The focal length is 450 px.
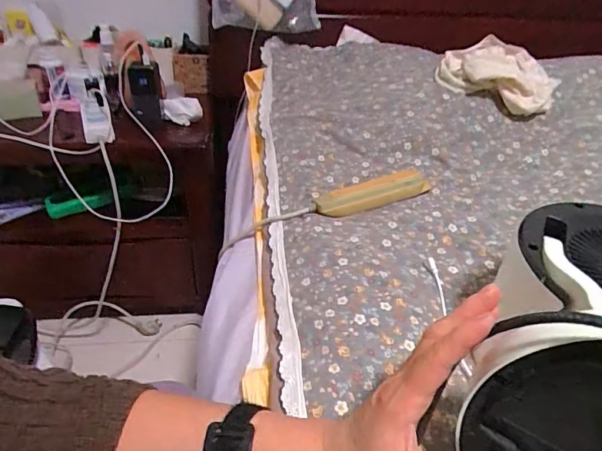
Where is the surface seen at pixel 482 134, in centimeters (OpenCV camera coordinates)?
(31.8, -15.9, 78.1)

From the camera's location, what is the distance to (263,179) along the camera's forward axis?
2.574 ft

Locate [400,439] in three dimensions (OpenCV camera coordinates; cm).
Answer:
(6.2, 13.2, 27.9)

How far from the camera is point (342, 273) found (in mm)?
534

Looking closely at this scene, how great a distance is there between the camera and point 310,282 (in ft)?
1.782

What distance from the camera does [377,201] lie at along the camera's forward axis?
66.9 centimetres

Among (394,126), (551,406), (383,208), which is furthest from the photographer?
(394,126)

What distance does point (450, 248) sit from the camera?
1.940 feet

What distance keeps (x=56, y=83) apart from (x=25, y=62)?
86 millimetres

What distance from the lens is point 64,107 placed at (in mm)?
1067

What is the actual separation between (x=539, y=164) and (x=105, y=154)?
2.667ft

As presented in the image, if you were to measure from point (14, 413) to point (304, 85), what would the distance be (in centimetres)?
80.9

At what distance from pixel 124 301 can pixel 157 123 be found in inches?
19.13

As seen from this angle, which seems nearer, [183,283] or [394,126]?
[394,126]

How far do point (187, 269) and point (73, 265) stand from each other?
269mm

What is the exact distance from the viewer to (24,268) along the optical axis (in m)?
1.048

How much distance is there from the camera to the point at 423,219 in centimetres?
64.0

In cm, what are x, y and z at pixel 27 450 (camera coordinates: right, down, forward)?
(-18.4, 15.2, 30.2)

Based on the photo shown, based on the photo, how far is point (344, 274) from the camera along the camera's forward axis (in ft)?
1.748

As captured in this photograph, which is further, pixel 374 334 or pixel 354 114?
pixel 354 114

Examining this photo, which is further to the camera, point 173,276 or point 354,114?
point 173,276

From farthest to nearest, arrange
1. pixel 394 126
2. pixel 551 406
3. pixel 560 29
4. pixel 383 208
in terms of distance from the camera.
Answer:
1. pixel 560 29
2. pixel 394 126
3. pixel 383 208
4. pixel 551 406

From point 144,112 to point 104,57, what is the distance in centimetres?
18.6
